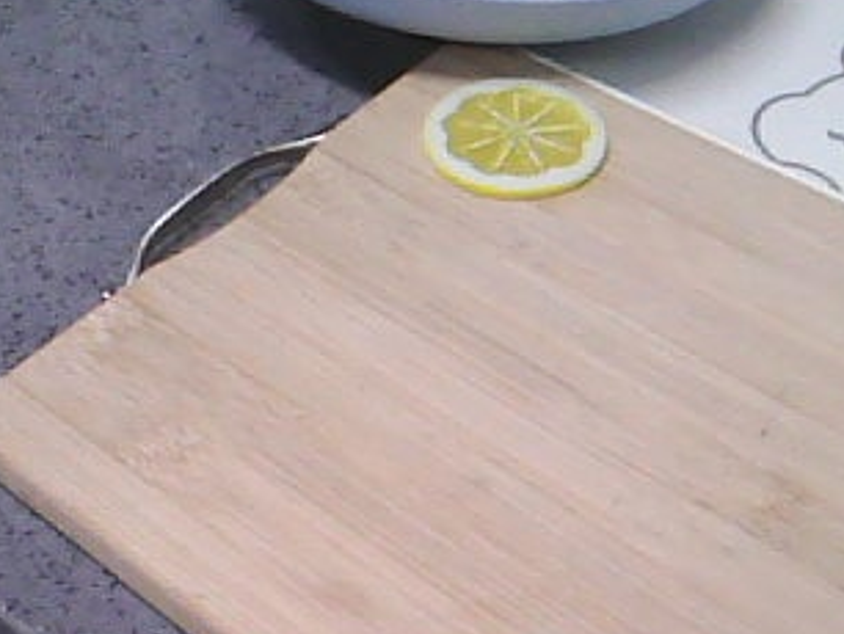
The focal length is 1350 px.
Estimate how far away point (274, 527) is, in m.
0.349
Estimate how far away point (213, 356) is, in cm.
38.7
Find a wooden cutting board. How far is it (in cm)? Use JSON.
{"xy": [679, 431], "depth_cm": 36.5}
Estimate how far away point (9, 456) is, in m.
0.367
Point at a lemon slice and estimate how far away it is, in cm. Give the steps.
Location: (508, 136)
Endpoints: (423, 137), (605, 137)
Span in the image = 605 - 423 = 182 px
Actual span: about 5.8 cm
Depth = focal length * actual span / span in the image = 1350 * 5.8 / 182 = 43.0 cm
